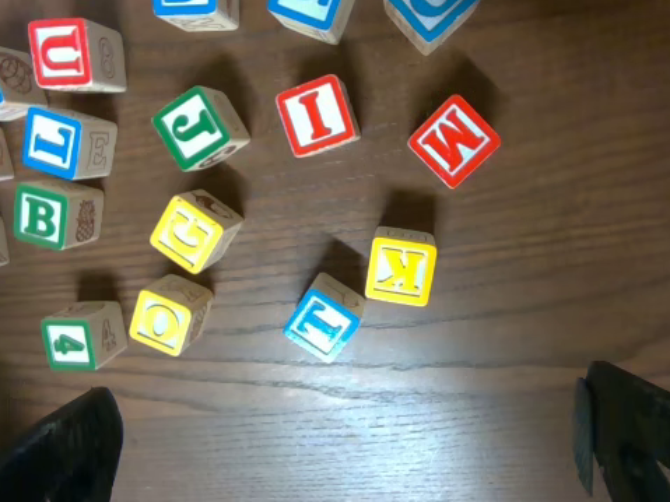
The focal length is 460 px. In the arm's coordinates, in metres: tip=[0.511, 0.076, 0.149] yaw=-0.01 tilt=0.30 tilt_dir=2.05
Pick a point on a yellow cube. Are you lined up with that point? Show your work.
Yellow cube: pixel (404, 251)
Spot straight below the gripper: (375, 278)
Offset right in the image ≈ 0.014 m
Offset up in the image ≈ 0.014 m
Image right, in the arm's axes = (cos(yaw), sin(yaw)) = (cos(-0.01), sin(-0.01)) = (1.000, -0.010)
Image up, in the arm's axes = (-sin(yaw), cos(yaw)) = (0.010, 1.000)
Move = offset right × image right + offset up × image up = 0.014 × (1.000, -0.010) + 0.014 × (0.010, 1.000) = (0.014, 0.014) m
Target = tip + move = (0.511, 0.076) + (0.014, 0.014) = (0.525, 0.090) m
Distance to move = √(0.014² + 0.014²) = 0.01980 m
Lined up (within 0.02 m)? 0.01980 < 0.02, so yes
